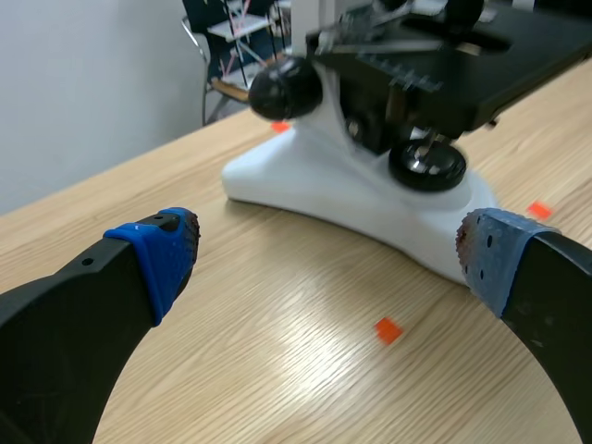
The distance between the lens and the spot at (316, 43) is 24.6 centimetres.
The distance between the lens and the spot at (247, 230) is 38.0 centimetres.
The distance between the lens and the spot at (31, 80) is 98.1 centimetres.
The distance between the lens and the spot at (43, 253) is 38.4 centimetres.
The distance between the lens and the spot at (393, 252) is 34.7 centimetres.
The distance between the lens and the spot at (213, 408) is 26.6 centimetres.
